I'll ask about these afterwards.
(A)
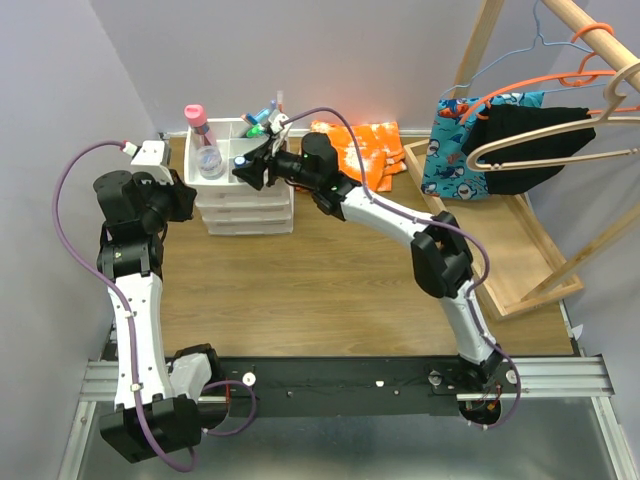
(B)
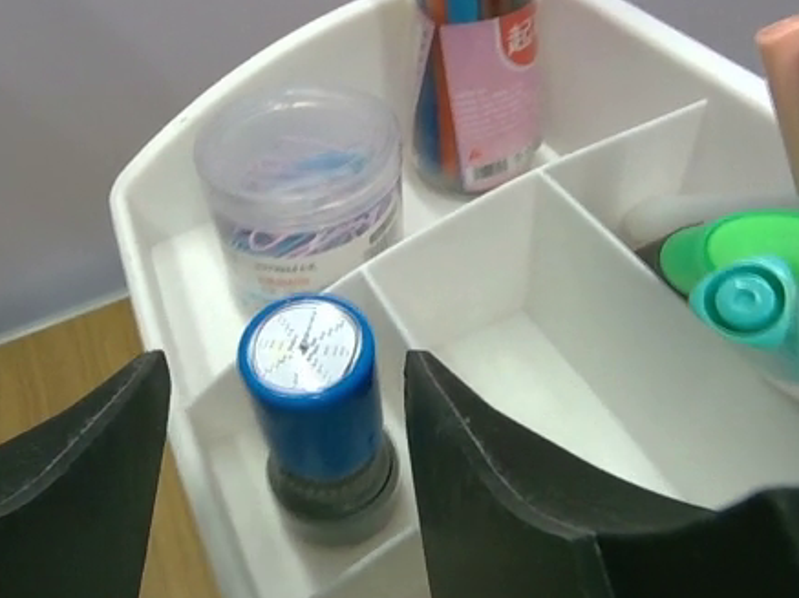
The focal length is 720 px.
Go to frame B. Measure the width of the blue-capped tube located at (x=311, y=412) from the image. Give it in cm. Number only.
2.5
